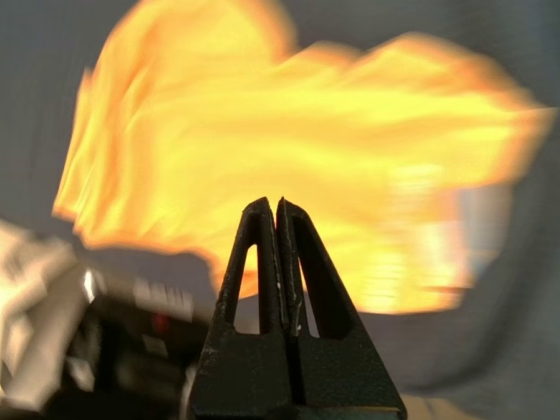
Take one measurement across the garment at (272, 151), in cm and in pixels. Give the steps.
Physical span: about 31.3 cm
Endpoints: (76, 105), (509, 207)
Span in the image = sqrt((509 - 76)^2 + (207 - 105)^2) = 445 px
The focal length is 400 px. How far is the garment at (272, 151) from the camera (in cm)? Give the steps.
Distance = focal length * physical span / span in the image = 400 * 31.3 / 445 = 28.1 cm
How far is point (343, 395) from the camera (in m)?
0.073
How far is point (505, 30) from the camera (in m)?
0.277
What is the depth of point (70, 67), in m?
0.321
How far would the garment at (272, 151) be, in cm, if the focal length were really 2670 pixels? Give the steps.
Distance = focal length * physical span / span in the image = 2670 * 31.3 / 445 = 187.8 cm
